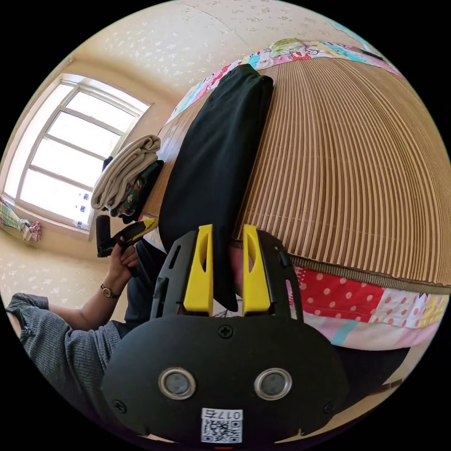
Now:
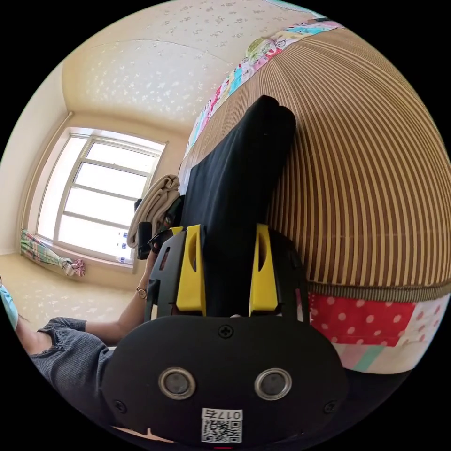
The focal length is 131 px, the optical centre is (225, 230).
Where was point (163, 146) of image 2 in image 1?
[147, 107]
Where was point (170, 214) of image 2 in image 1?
[143, 178]
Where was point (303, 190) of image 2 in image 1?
[305, 181]
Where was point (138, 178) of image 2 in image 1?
[112, 135]
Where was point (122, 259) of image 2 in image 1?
[79, 224]
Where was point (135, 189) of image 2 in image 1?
[105, 147]
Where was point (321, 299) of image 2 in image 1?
[310, 275]
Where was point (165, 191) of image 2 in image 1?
[142, 152]
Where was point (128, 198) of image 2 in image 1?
[96, 156]
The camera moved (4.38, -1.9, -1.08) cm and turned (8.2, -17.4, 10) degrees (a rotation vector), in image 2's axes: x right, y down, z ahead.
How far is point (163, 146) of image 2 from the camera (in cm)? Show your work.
Same point in image 1: (147, 107)
Lens distortion: too large to triangulate
Depth by eye ≈ 154.8 cm
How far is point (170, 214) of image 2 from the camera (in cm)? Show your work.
Same point in image 1: (143, 178)
Lens distortion: too large to triangulate
Depth by eye ≈ 57.5 cm
